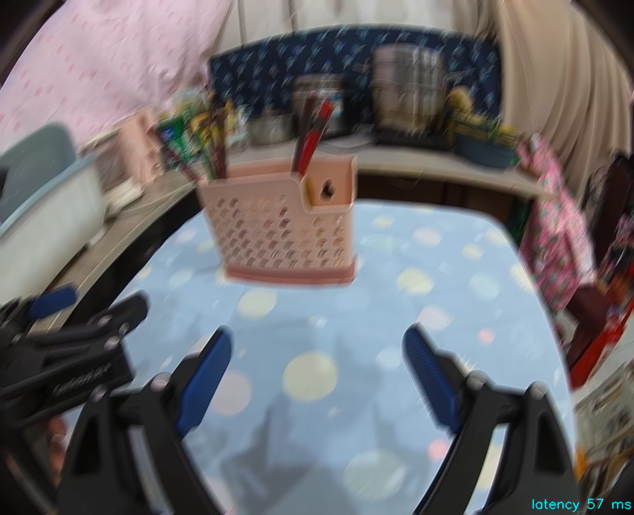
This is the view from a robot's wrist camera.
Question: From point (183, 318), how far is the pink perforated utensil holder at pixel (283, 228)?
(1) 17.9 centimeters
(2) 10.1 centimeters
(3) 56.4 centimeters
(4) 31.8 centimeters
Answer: (1)

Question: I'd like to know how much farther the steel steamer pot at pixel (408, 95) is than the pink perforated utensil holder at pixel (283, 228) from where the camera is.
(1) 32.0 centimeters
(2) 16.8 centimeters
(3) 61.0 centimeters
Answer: (1)

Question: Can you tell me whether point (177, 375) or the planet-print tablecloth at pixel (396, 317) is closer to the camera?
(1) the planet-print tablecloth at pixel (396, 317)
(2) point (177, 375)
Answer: (2)

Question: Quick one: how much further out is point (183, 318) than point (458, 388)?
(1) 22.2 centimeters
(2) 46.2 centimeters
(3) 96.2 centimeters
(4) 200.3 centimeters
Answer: (1)

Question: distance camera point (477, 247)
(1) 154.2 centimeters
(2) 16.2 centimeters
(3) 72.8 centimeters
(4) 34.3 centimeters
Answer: (4)

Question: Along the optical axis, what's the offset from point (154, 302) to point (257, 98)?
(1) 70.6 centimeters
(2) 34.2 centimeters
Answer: (1)

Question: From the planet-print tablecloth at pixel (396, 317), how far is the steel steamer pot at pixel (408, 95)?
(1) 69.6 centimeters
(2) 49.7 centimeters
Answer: (1)

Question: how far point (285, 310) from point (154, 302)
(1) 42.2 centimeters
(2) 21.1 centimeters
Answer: (2)

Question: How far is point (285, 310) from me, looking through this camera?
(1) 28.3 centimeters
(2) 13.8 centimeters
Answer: (1)

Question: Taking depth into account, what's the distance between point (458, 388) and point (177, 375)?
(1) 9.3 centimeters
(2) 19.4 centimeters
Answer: (1)

